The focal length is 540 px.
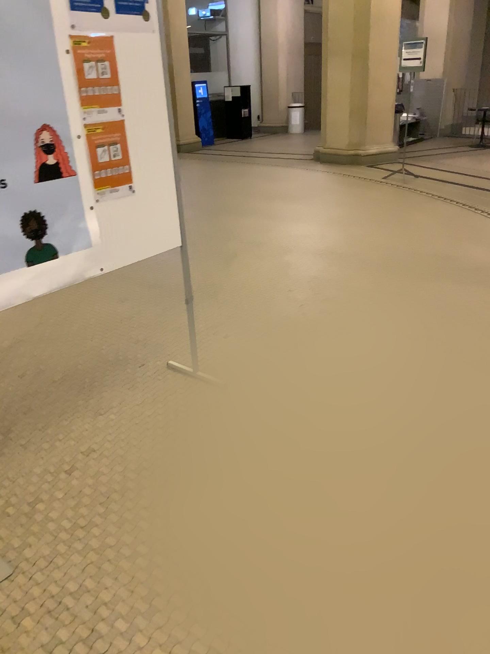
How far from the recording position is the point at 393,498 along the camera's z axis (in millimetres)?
2018

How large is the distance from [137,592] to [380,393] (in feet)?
4.94

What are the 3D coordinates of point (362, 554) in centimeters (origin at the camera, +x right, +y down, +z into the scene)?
(39, 77, 179)

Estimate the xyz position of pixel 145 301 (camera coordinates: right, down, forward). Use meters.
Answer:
(-0.72, -0.13, 3.97)

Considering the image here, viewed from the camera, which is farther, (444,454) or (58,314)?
(58,314)

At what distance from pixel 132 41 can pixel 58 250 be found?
34.6 inches

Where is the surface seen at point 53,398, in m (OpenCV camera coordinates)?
(-0.98, 0.40, 2.78)

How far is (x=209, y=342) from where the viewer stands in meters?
3.29

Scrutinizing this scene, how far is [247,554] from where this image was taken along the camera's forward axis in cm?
181

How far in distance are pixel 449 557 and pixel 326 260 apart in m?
3.08

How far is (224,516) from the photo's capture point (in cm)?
198

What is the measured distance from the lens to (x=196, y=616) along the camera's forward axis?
5.30 ft

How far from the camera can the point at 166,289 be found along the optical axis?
4.20m

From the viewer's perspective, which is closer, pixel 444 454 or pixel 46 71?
pixel 46 71

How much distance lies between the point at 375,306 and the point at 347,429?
4.74ft

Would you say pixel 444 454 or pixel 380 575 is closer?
pixel 380 575

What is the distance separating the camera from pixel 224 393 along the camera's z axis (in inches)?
108

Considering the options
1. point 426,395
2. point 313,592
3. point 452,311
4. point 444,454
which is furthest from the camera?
point 452,311

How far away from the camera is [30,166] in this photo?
6.22 ft

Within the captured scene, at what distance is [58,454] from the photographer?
2342 mm

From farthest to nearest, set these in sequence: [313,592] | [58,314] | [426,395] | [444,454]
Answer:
1. [58,314]
2. [426,395]
3. [444,454]
4. [313,592]

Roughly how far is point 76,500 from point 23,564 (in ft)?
1.00

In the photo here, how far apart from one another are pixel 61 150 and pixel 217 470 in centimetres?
137
